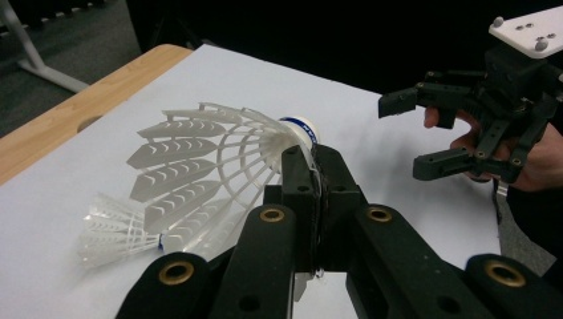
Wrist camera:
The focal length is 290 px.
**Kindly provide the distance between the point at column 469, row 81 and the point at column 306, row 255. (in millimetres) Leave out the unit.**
284

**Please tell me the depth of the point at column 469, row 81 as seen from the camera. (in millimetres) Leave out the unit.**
277

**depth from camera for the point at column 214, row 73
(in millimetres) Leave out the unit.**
475

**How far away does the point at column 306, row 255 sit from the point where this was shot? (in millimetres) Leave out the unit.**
80

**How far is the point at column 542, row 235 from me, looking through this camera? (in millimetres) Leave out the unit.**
311

